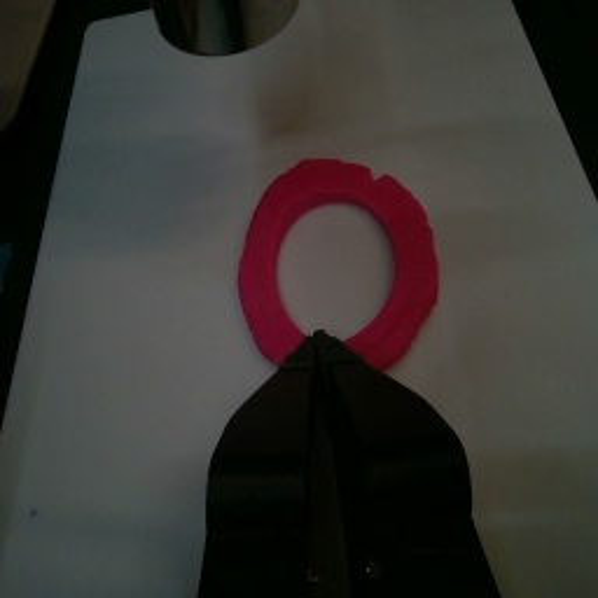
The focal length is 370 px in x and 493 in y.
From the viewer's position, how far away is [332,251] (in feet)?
0.537

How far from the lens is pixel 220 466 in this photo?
7.3 cm

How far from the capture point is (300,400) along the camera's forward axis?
0.316ft

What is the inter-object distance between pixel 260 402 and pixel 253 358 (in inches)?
2.29

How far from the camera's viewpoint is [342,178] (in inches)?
6.67

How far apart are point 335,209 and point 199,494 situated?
0.354 feet

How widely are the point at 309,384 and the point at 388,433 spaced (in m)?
0.033

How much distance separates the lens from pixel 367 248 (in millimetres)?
163

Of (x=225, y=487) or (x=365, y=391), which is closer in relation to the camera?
(x=225, y=487)

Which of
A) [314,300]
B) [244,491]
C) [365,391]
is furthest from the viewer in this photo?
[314,300]

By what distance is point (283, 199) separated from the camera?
169mm

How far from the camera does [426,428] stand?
0.079m

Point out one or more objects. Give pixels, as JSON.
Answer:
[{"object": "board", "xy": [141, 281]}]

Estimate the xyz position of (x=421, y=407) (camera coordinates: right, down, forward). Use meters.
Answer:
(0.029, 0.019, 0.087)

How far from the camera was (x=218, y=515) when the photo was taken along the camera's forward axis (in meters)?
0.070

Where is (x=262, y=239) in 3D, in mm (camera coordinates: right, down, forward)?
(-17, -22, 164)

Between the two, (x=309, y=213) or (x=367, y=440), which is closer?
(x=367, y=440)
